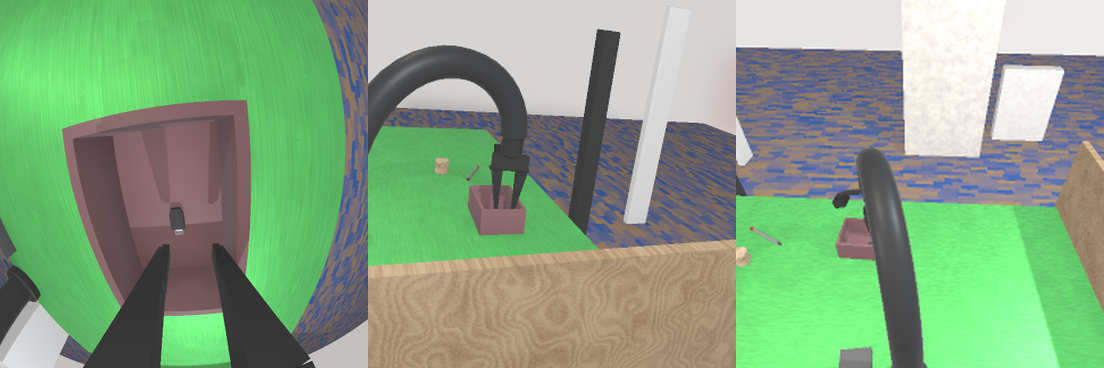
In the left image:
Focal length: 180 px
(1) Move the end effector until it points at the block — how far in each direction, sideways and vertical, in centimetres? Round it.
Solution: Left: 32cm; down: 4cm
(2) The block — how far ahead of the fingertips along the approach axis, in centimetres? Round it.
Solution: 3cm
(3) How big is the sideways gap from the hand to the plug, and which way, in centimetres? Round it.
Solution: Left: 1cm
